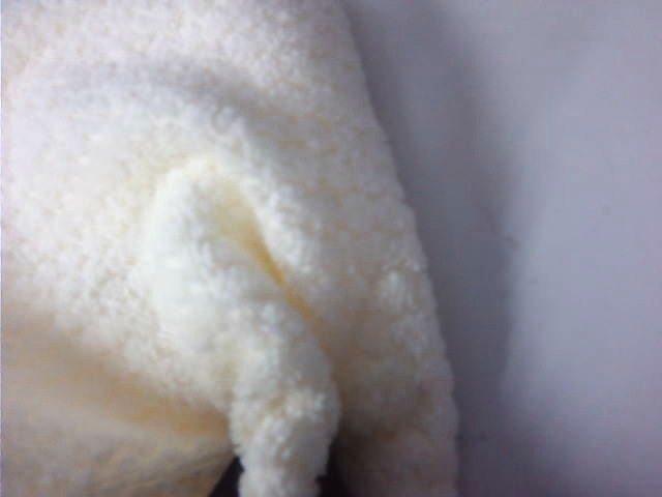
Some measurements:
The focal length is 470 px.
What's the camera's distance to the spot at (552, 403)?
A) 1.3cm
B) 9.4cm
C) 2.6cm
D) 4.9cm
B)
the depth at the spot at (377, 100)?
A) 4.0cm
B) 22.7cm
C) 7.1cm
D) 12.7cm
D)
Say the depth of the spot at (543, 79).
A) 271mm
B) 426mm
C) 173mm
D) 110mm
D)
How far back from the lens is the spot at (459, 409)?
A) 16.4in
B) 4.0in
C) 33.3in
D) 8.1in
B)
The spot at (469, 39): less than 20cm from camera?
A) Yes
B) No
A)
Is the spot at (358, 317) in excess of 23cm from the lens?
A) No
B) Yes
A)
